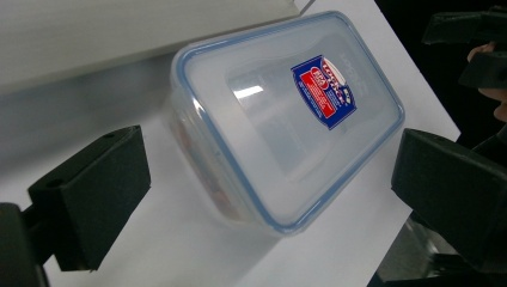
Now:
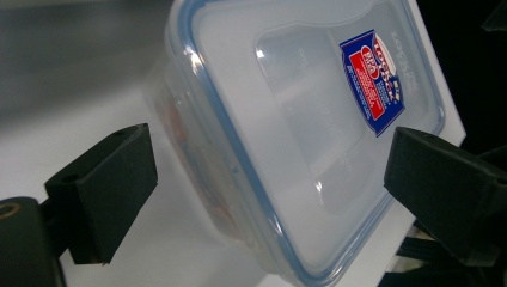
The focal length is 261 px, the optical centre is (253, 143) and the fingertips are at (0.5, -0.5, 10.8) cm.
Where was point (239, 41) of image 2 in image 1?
[217, 76]
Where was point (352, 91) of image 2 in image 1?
[304, 100]
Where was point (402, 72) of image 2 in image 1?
[352, 82]
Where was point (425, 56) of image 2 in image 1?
[377, 68]
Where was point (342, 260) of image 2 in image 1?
[307, 216]
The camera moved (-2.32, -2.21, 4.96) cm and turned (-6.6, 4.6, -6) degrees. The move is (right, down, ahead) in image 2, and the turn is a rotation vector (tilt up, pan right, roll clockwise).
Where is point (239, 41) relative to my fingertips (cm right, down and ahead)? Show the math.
Same point in image 1: (217, 76)
Lens distortion: small
With the camera's turn undone = (217, 76) rotated by (6.6, -4.6, 6) degrees = (203, 37)
Disparity in x = 203 - 239 = -36 px
Pixels from centre = 203 - 253 = -50 px
Depth = (focal length * move right - pixels from centre * move ahead) / disparity = (261 * (-2.32) - (-50) * 4.96) / (-36) = (-605.52 - (-248)) / (-36) = -357.52 / (-36) = 9.9 cm
Right of the camera = (x - centre x) * depth / focal length = (239 - 253) * 9.9 / 261 = -0.5 cm
Down from the camera = (y - centre y) * depth / focal length = (41 - 143) * 9.9 / 261 = -3.9 cm
From the fingertips = (right, down, depth) - fingertips = (-0.5, -3.9, 9.9) - (0.5, -0.5, 10.8) = (-1.0, -3.4, -0.9) cm
Would the fingertips close on that exact spot? no
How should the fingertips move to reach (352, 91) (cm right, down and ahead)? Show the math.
Same point in image 1: (304, 100)
Lens distortion: small
With the camera's turn undone = (304, 100) rotated by (6.6, -4.6, 6) degrees = (289, 74)
Disparity in x = 289 - 352 = -63 px
Pixels from centre = 289 - 253 = 36 px
Depth = (focal length * move right - pixels from centre * move ahead) / disparity = (261 * (-2.32) - 36 * 4.96) / (-63) = (-605.52 - 178.56) / (-63) = -784.08 / (-63) = 12.4 cm
Right of the camera = (x - centre x) * depth / focal length = (352 - 253) * 12.4 / 261 = 4.7 cm
Down from the camera = (y - centre y) * depth / focal length = (91 - 143) * 12.4 / 261 = -2.5 cm
From the fingertips = (right, down, depth) - fingertips = (4.7, -2.5, 12.4) - (0.5, -0.5, 10.8) = (4.2, -2.0, 1.6) cm
Would the fingertips close on that exact spot? no
